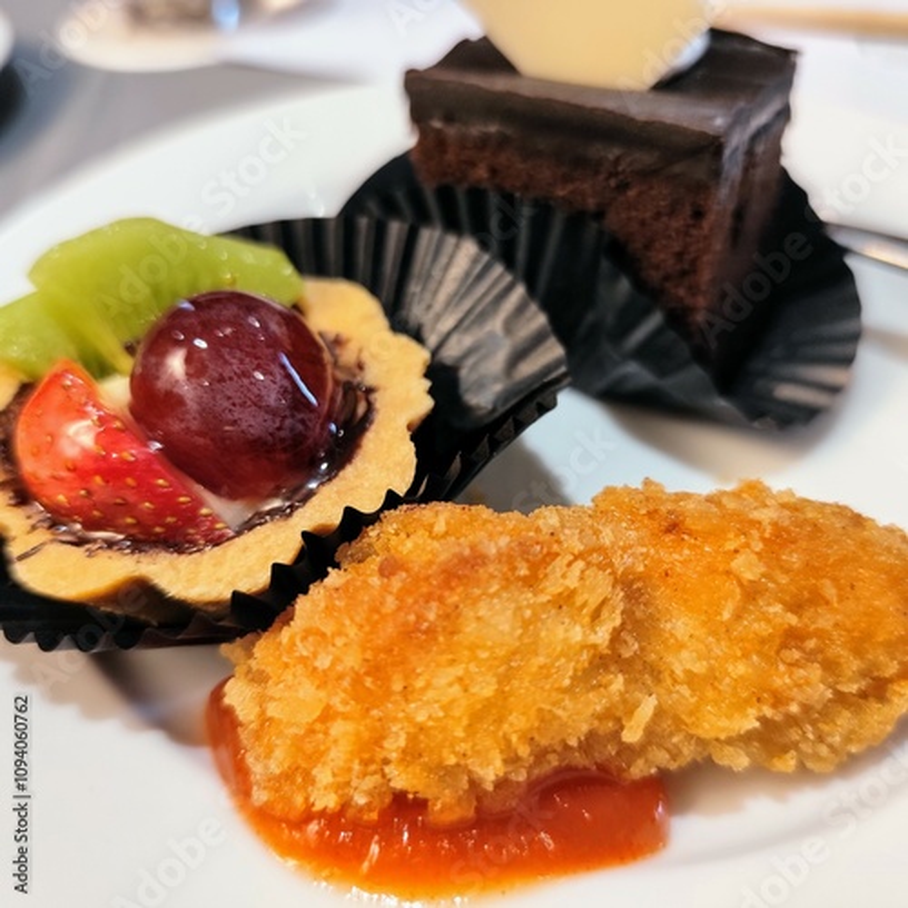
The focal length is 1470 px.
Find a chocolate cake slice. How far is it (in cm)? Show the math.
Pixel: (631, 166)
Edges: (405, 78), (765, 220)
Size in the image = sqrt((765 - 405)**2 + (220 - 78)**2) = 387 px
True size ~ 4.9 cm
Distance = focal length * true size / size in the image = 1470 * 4.9 / 387 = 18.6 cm
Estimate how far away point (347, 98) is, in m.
0.24
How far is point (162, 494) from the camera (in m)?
0.16
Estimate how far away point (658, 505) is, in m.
0.16
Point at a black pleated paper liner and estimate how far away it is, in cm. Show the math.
Pixel: (636, 322)
Edges: (349, 202), (850, 365)
Size in the image = sqrt((850 - 349)**2 + (365 - 202)**2) = 527 px
True size ~ 6.9 cm
Distance = focal length * true size / size in the image = 1470 * 6.9 / 527 = 19.2 cm
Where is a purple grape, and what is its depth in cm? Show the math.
Pixel: (236, 393)
Edges: (164, 316), (311, 474)
Size in the image = sqrt((311 - 164)**2 + (474 - 316)**2) = 216 px
True size ~ 2.4 cm
Distance = focal length * true size / size in the image = 1470 * 2.4 / 216 = 16.3 cm
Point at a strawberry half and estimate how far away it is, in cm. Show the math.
Pixel: (104, 469)
Edges: (24, 405), (202, 545)
Size in the image = sqrt((202 - 24)**2 + (545 - 405)**2) = 226 px
True size ~ 2.5 cm
Distance = focal length * true size / size in the image = 1470 * 2.5 / 226 = 16.3 cm
